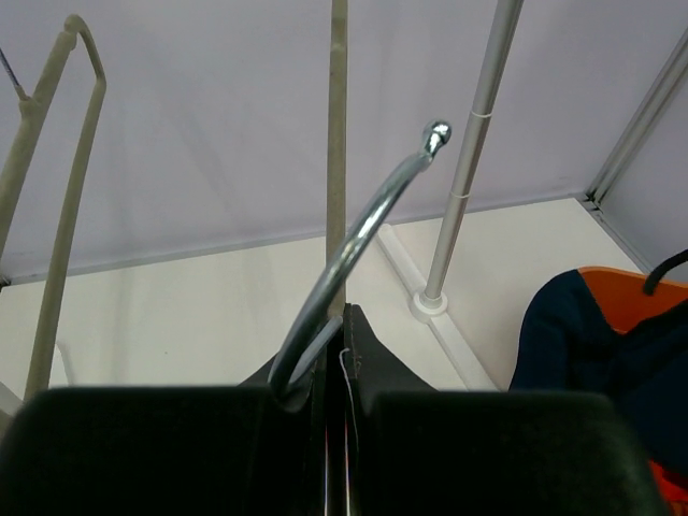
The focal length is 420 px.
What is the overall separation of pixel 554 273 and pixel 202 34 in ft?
2.206

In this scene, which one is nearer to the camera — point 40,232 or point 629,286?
point 629,286

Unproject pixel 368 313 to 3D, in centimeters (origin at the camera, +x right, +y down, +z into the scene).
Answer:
(3.6, 8.3, 67.9)

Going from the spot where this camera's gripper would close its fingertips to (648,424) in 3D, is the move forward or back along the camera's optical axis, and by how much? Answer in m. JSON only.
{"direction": "forward", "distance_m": 0.275}

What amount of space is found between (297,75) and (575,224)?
62.2cm

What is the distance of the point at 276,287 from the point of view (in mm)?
709

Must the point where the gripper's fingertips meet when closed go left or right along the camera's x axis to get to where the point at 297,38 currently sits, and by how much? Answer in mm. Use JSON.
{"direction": "left", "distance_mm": 61}

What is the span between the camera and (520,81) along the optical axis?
2.215 feet

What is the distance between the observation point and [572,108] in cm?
74.5

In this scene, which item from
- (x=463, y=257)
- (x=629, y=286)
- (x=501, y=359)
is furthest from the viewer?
(x=463, y=257)

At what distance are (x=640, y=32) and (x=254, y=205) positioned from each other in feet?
2.259

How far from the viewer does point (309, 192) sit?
73.7 centimetres

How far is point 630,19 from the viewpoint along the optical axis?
0.642 metres

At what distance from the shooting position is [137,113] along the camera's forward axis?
559mm

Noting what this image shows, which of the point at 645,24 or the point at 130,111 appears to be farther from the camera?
the point at 645,24

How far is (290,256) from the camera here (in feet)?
2.481

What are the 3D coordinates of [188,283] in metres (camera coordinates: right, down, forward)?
(-0.266, 0.036, 0.708)

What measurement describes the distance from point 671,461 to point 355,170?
564mm

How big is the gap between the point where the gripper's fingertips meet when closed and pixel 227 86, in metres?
0.512

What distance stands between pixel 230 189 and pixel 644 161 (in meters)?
0.791

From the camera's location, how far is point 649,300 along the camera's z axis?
55.0 cm

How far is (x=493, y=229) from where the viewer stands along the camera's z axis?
32.32 inches

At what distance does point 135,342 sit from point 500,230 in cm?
67.6

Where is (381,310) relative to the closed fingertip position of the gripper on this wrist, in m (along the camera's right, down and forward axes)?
(0.060, 0.059, 0.535)

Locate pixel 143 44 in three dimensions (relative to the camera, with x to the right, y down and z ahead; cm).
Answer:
(-24.4, -26.2, 50.0)

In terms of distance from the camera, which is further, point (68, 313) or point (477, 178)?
point (477, 178)

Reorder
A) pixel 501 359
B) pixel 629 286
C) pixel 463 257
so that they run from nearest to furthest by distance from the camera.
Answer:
pixel 629 286, pixel 501 359, pixel 463 257
